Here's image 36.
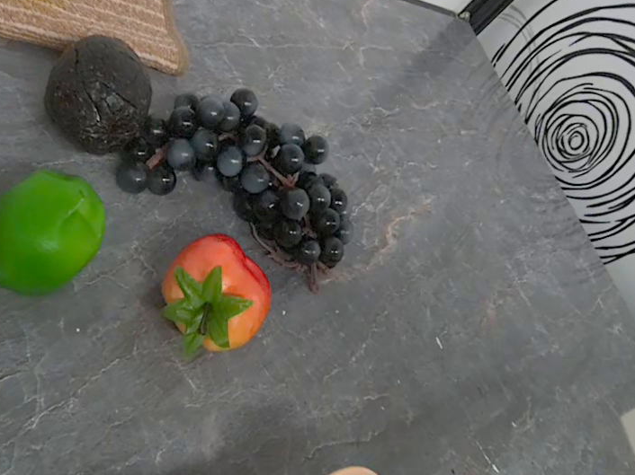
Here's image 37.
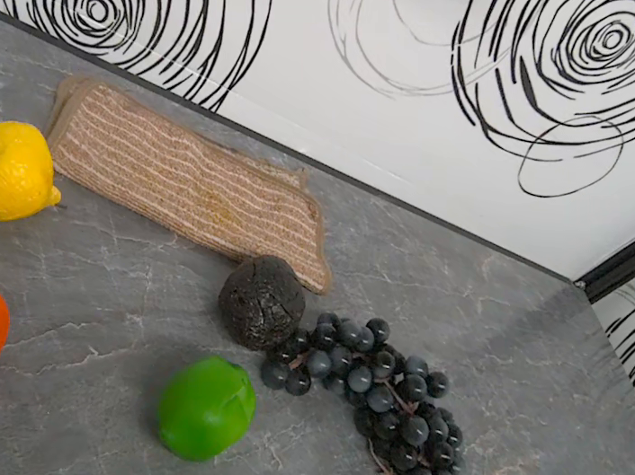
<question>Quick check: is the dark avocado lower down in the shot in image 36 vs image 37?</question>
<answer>no</answer>
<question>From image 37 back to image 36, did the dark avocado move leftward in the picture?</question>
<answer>yes</answer>
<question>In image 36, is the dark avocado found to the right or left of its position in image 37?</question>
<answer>left</answer>
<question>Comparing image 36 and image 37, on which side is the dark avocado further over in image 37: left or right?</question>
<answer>right</answer>
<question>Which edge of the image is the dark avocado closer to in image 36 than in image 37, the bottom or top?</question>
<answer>top</answer>
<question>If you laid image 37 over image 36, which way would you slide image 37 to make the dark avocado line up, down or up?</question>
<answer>up</answer>
